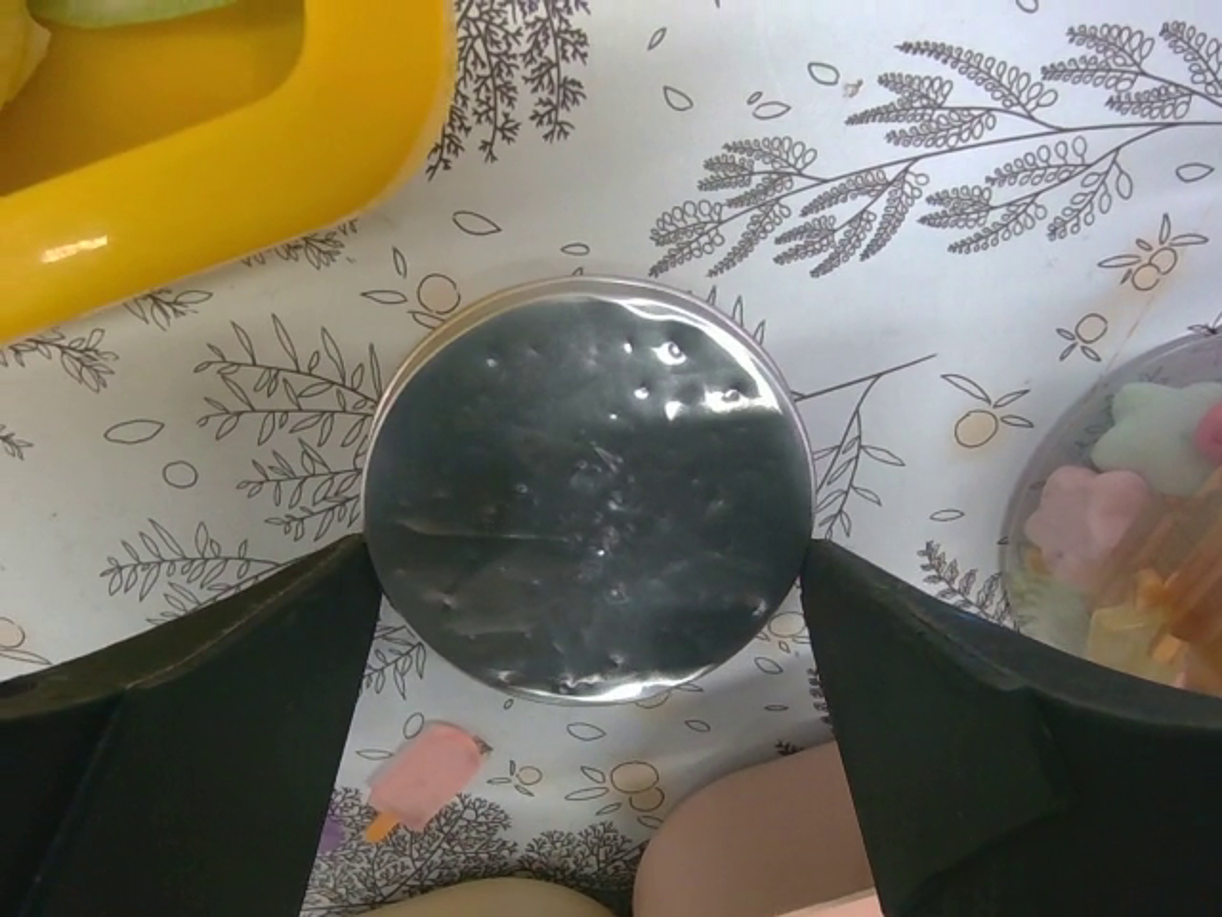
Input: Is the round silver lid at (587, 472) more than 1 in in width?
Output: Yes.
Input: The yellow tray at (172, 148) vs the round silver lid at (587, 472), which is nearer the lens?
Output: yellow tray
